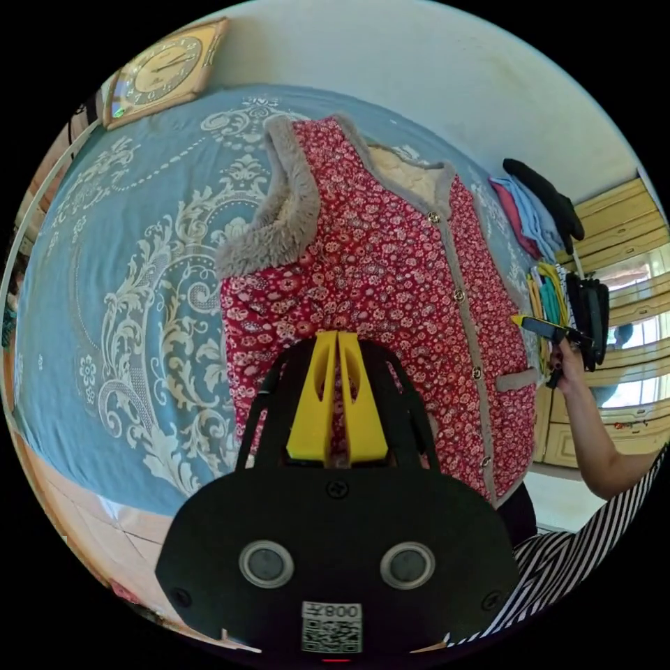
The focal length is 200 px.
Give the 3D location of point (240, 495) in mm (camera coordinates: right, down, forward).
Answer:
(-29, 46, 42)

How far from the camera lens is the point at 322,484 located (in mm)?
47

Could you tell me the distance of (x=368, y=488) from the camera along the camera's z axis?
4.6 cm

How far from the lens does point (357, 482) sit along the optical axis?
0.156 ft

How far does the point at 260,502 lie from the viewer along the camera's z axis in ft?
0.136

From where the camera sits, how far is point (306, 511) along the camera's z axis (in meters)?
0.041

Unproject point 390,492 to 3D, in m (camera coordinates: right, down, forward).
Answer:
(0.015, 0.044, 0.045)

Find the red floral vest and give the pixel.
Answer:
(376, 279)

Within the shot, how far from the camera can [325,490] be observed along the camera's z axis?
0.151ft

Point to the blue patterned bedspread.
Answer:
(125, 279)

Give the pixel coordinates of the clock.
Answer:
[164,70]

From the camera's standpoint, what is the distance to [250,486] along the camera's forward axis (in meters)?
0.045

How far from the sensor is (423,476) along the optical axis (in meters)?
0.048
